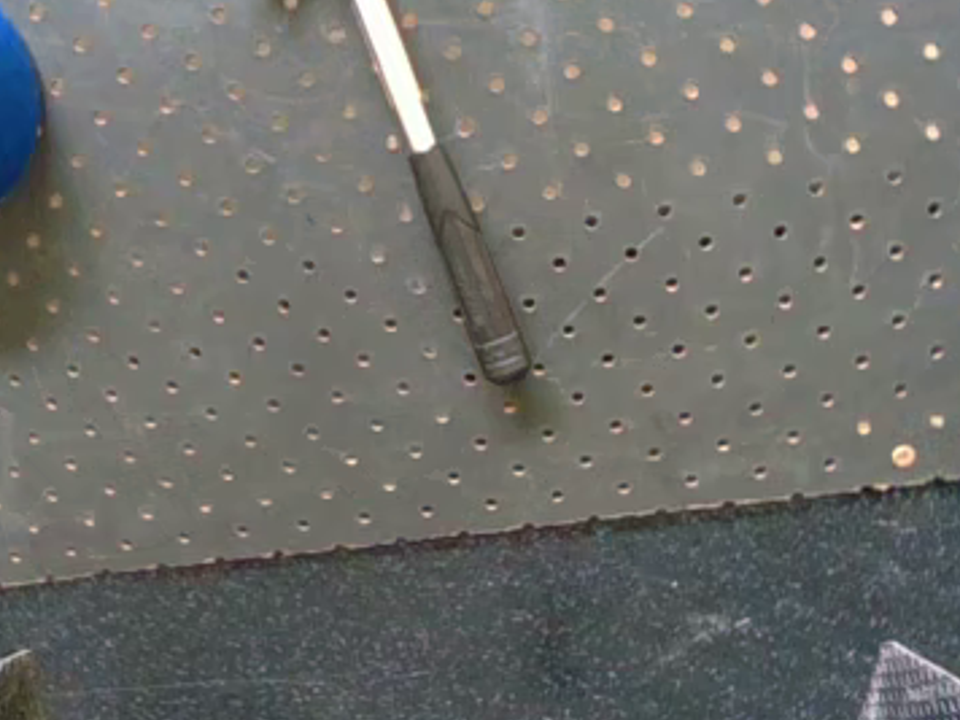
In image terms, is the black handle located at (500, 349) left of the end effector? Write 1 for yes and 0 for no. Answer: 0
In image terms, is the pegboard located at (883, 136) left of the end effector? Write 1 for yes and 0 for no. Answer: 0
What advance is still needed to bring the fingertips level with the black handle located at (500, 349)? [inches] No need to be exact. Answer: The black handle located at (500, 349): 9 in.
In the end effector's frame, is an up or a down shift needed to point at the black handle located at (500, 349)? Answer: You'd move down.
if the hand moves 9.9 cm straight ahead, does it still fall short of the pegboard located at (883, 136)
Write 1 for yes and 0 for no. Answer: 1
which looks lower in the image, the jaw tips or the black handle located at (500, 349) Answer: In the image, the jaw tips appear lower than the black handle located at (500, 349).
